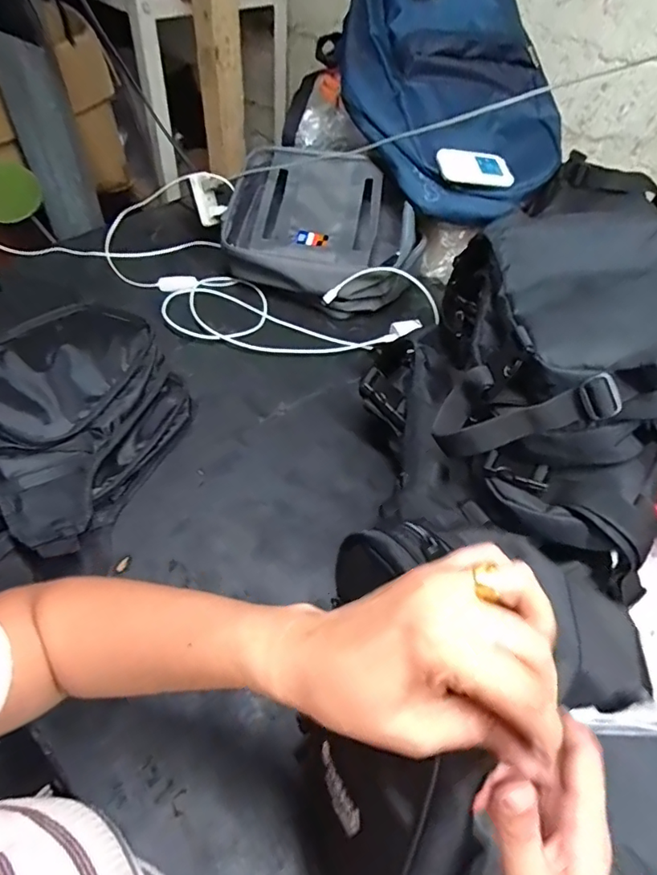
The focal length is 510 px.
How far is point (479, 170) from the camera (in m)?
0.736
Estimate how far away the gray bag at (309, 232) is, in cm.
80.1
